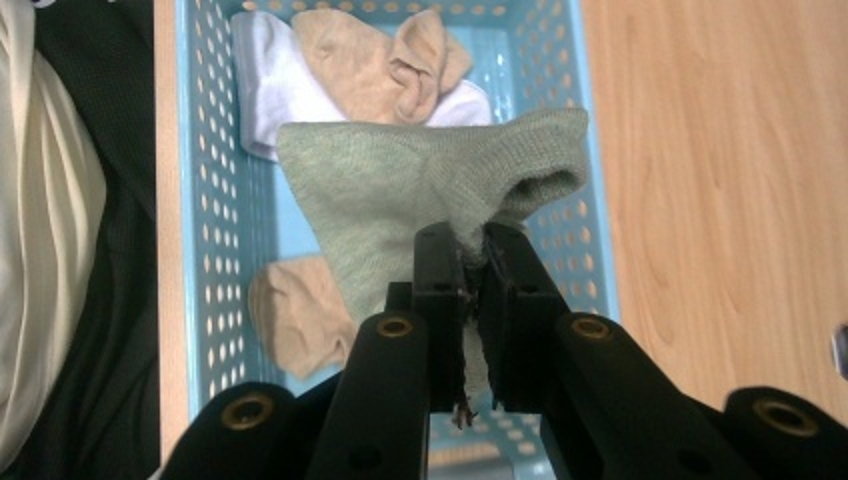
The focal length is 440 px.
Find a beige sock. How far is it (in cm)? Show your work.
Position in the image: (305, 325)
Opposite edges: (279, 262), (321, 366)
Size in pixels = √((321 − 279)² + (366 − 262)²) = 112 px
Actual size ≈ 6.8 cm
Depth = focal length × actual size ÷ size in pixels = 440 × 6.8 ÷ 112 = 26.7 cm
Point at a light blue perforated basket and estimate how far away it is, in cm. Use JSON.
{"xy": [245, 227], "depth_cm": 26.9}
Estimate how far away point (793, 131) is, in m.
0.36
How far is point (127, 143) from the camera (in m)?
0.28
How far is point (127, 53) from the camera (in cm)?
28.7
